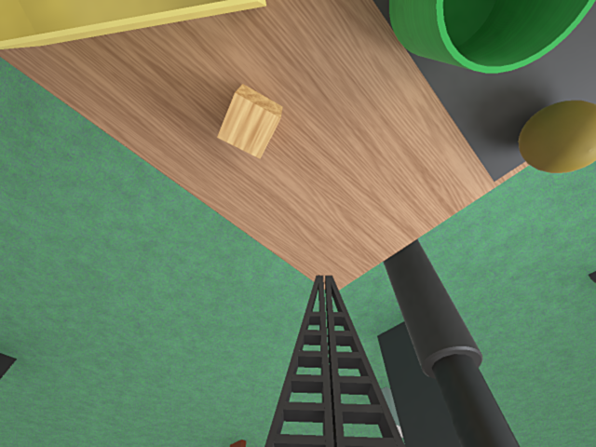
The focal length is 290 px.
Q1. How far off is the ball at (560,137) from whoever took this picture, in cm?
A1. 21.7

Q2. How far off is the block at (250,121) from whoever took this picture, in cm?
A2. 22.1

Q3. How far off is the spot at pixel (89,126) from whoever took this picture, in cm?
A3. 100.8

